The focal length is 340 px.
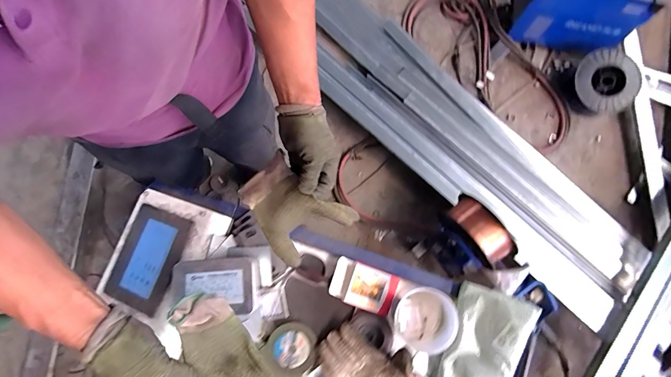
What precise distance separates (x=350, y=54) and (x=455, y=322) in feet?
4.119

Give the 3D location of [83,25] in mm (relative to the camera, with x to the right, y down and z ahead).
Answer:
(-177, -114, 242)

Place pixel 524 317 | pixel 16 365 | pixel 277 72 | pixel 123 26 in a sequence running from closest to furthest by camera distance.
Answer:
pixel 123 26
pixel 277 72
pixel 524 317
pixel 16 365

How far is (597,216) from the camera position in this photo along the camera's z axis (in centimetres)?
136.6

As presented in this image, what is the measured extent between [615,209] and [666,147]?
0.392m

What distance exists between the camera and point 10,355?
4.385 feet

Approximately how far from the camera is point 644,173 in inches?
57.16

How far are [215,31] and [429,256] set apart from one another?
111.9 centimetres

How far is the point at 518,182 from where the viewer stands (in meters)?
1.380

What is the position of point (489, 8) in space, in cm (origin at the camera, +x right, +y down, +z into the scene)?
(71.8, -84.0, 160.5)

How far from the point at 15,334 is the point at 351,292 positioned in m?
1.494

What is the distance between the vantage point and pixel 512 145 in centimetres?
144.3

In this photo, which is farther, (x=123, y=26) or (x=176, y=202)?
(x=176, y=202)

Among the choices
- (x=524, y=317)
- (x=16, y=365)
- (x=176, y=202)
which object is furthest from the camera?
(x=16, y=365)

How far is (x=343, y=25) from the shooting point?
153.2 centimetres

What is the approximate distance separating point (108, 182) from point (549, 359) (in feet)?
6.137

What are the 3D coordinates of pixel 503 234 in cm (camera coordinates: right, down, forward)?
(51.5, 14.2, 105.2)

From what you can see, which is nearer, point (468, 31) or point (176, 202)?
point (176, 202)

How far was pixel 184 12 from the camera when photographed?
295mm

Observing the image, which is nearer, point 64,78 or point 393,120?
point 64,78

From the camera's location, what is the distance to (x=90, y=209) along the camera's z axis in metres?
1.393

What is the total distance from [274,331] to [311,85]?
1.652 ft

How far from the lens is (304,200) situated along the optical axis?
544 millimetres
